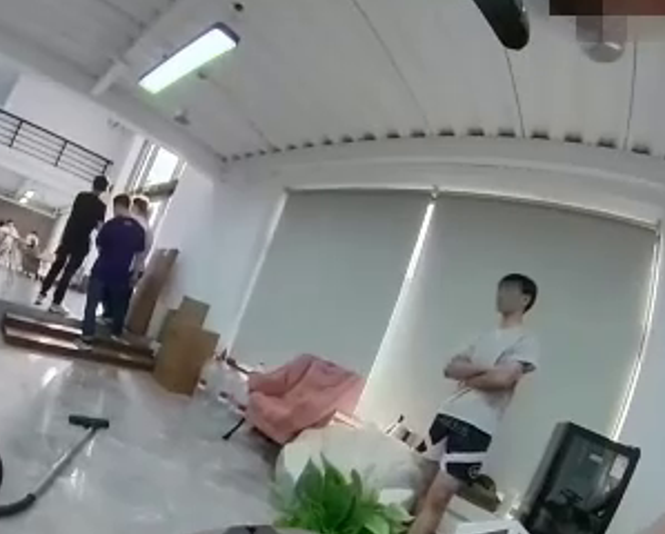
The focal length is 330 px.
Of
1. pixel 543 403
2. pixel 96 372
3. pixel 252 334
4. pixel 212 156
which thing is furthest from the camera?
pixel 212 156

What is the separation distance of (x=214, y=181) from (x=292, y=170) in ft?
4.236

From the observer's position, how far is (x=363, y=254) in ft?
10.470

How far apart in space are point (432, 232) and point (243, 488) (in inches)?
96.48

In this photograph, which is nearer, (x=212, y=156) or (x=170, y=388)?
(x=170, y=388)

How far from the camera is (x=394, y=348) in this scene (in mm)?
2706

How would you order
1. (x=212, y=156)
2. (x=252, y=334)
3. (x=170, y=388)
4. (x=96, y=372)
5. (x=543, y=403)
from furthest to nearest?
(x=212, y=156), (x=252, y=334), (x=170, y=388), (x=96, y=372), (x=543, y=403)

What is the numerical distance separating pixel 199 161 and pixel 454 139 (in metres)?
2.929

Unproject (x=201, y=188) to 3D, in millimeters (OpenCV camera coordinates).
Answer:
(-1822, -1208, 4709)

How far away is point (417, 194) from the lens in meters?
3.175

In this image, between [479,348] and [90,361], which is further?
[90,361]

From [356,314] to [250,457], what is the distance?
150.8 centimetres

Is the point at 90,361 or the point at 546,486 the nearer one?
the point at 546,486

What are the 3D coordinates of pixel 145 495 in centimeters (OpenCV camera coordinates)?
(-81.4, 100.6, 110.7)

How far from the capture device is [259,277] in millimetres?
3731

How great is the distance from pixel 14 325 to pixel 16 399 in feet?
5.117

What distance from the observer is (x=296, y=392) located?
2.568m

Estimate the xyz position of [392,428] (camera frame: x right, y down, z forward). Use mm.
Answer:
(477, 1130, 2276)

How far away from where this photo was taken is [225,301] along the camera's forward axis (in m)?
3.694

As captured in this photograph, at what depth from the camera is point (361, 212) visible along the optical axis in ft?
11.131

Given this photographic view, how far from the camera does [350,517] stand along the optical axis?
0.406 metres

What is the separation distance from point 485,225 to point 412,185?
2.399ft

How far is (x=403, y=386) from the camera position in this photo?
8.333 feet
